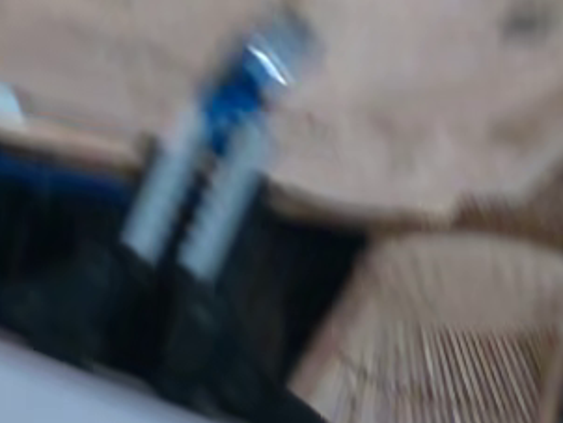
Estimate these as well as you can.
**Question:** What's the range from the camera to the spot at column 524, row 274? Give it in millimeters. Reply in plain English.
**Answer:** The range from the camera to the spot at column 524, row 274 is 2023 mm.

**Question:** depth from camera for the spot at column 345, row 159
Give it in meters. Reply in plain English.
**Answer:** From the viewpoint of this photo, the spot at column 345, row 159 is 0.586 m away.

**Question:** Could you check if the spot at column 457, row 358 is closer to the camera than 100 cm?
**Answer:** no

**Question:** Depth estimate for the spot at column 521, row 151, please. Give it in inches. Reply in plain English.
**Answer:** Seen from the camera, the spot at column 521, row 151 lies at a depth of 21.9 in.

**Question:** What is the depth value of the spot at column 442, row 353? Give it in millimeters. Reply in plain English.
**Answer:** In this image, the depth of the spot at column 442, row 353 is roughly 2258 mm.

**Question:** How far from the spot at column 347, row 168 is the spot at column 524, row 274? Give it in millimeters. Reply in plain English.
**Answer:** A straight line from the spot at column 524, row 274 to the spot at column 347, row 168 would be 1485 mm long.

